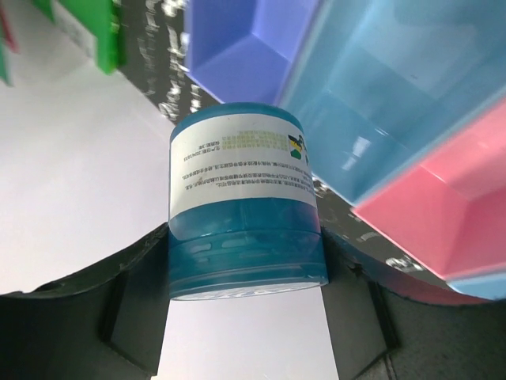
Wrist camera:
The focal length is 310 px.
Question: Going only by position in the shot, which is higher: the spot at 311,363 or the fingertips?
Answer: the fingertips

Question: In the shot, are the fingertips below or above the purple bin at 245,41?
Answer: below

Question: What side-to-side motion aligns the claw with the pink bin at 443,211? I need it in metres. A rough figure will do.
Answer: 0.14 m to the right

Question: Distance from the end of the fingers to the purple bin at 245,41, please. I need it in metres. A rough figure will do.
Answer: 0.16 m

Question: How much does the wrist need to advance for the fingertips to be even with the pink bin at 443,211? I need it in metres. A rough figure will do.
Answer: 0.05 m

